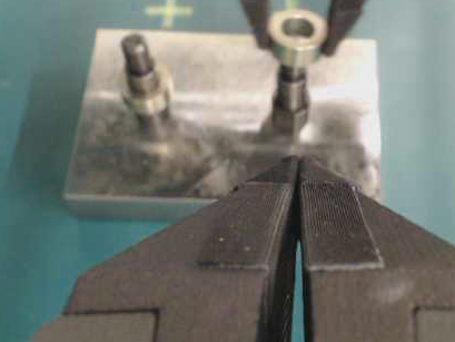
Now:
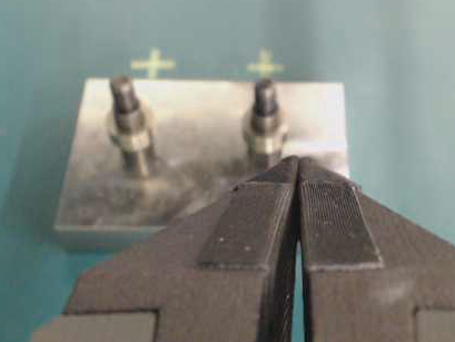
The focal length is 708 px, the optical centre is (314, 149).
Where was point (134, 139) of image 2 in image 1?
[148, 103]
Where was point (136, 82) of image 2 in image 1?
[150, 36]
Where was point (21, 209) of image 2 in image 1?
[28, 172]
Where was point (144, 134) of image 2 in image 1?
[159, 96]
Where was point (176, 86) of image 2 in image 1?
[194, 39]
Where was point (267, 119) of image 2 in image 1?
[294, 85]
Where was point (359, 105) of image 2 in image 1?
[394, 61]
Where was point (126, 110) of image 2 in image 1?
[139, 72]
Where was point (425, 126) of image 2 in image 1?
out of view
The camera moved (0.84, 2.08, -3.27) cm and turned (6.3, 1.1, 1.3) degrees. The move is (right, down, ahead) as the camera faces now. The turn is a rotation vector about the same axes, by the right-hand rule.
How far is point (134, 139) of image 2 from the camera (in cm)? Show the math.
Same point in image 1: (148, 103)
Lens distortion: small
Without the rotation = (148, 103) rotated by (-6.3, -1.1, -1.3) degrees = (134, 185)
Disparity in y = 185 − 139 = 46 px
Pixels from centre = 185 − 149 = 36 px
Depth = (focal length × move down − pixels from centre × move ahead) / disparity = (708 × 2.08 − 36 × (-3.27)) / 46 = (1472.64 − (-117.72)) / 46 = 1590.36 / 46 = 34.6 cm
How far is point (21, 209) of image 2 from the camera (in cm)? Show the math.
Same point in image 1: (28, 172)
Lens distortion: small
Without the rotation = (28, 172) rotated by (-6.3, -1.1, -1.3) degrees = (11, 258)
Disparity in y = 258 − 209 = 49 px
Pixels from centre = 258 − 149 = 109 px
Depth = (focal length × move down − pixels from centre × move ahead) / disparity = (708 × 2.08 − 109 × (-3.27)) / 49 = (1472.64 − (-356.43)) / 49 = 1829.07 / 49 = 37.3 cm
